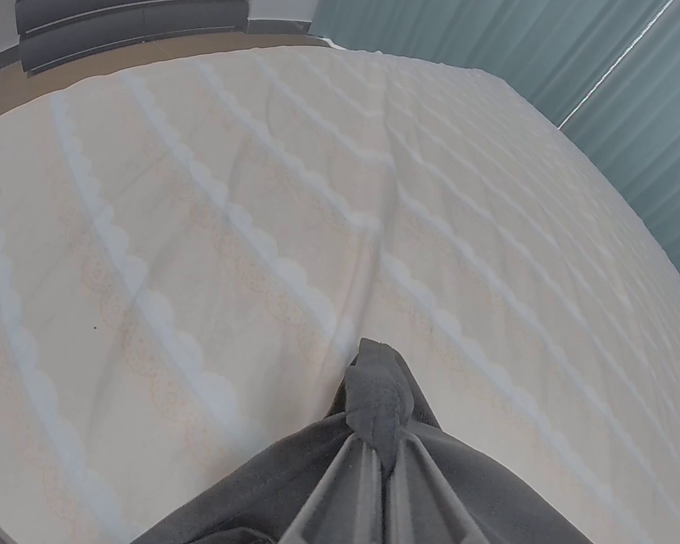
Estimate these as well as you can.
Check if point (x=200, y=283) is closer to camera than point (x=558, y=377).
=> yes
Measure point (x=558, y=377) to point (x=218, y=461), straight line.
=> approximately 26.4 centimeters
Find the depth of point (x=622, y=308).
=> approximately 31.2 centimeters
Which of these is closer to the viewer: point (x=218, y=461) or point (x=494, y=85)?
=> point (x=218, y=461)
